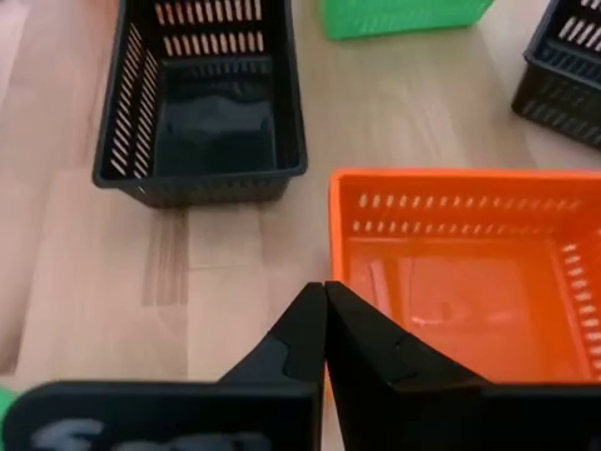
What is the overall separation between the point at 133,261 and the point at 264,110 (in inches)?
5.27

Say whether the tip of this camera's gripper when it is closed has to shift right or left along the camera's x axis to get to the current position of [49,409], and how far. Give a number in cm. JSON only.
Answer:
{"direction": "left", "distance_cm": 2.8}

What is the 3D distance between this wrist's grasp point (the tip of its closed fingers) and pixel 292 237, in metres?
0.140

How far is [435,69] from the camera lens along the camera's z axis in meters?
0.311

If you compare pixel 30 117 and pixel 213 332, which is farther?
pixel 30 117

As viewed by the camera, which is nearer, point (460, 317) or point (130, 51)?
point (460, 317)

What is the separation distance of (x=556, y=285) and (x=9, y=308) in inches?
12.33

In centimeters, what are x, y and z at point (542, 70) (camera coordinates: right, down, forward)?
(14.4, -9.2, 24.9)

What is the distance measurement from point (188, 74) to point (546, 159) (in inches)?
10.08

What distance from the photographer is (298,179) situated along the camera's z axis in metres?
0.266

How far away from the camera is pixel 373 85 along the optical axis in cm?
30.2

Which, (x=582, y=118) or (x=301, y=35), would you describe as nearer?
(x=582, y=118)

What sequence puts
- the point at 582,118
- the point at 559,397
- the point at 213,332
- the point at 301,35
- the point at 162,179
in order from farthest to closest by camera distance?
the point at 301,35
the point at 582,118
the point at 213,332
the point at 162,179
the point at 559,397

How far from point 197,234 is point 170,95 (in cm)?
11.2

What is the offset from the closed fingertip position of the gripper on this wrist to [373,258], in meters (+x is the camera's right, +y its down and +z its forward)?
(0.037, 0.000, 0.131)

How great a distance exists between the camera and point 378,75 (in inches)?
12.08

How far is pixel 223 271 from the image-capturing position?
0.779 ft

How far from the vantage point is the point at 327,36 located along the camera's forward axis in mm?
319

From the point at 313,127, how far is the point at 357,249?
9.5 cm

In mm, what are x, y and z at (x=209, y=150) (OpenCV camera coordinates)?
(-61, -50, 270)

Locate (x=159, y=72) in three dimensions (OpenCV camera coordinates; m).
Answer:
(-0.103, -0.112, 0.294)

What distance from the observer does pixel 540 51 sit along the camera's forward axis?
0.862ft

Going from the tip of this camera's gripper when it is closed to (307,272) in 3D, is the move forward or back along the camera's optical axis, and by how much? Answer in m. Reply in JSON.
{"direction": "forward", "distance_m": 0.130}

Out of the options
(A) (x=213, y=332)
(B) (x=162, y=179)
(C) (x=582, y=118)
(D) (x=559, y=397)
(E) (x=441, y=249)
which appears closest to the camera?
(D) (x=559, y=397)

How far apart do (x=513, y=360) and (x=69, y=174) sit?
0.289 meters

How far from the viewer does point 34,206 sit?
0.252 metres

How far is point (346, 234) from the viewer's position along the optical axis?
0.785 ft
